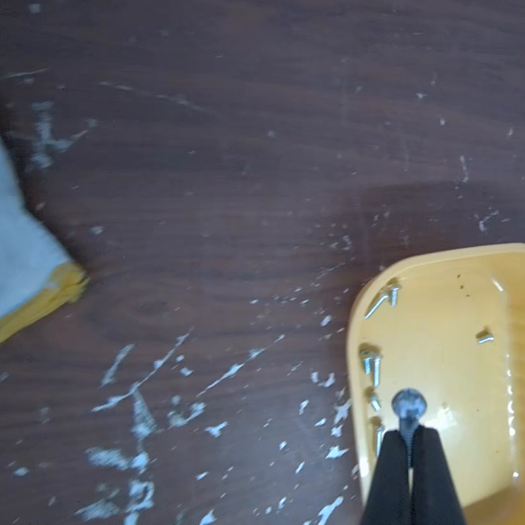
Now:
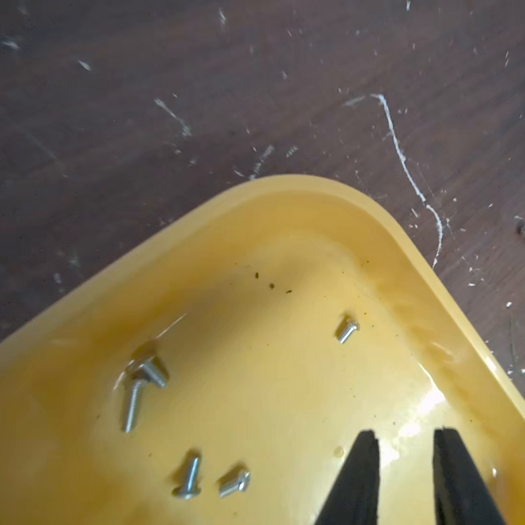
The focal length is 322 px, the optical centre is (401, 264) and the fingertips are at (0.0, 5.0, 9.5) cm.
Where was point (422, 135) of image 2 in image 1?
out of view
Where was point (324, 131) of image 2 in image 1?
out of view
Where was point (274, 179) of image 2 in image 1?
out of view
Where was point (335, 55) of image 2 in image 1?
out of view
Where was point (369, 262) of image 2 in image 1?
[520, 307]
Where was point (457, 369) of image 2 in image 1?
out of view
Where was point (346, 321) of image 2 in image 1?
[486, 332]
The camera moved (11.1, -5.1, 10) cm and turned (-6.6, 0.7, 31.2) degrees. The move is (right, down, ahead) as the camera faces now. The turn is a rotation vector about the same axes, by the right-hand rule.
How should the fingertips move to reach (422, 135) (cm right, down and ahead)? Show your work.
In image 1: out of view, so can't triangulate
Estimated depth ≈ 20.8 cm
Right of the camera ≈ 1.3 cm
Down from the camera ≈ -7.8 cm
Offset = (right, down, depth) - fingertips = (1.3, -7.8, 20.8) - (0.0, 5.0, 9.5) = (1.3, -12.8, 11.3) cm
Would closing now pinch that exact spot? no
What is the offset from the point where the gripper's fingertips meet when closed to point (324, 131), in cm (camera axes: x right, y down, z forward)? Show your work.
In image 1: out of view, so can't triangulate
Estimated depth ≈ 18.8 cm
Right of the camera ≈ -4.5 cm
Down from the camera ≈ -7.3 cm
Offset = (right, down, depth) - fingertips = (-4.5, -7.3, 18.8) - (0.0, 5.0, 9.5) = (-4.5, -12.3, 9.3) cm
Would closing now pinch that exact spot? no
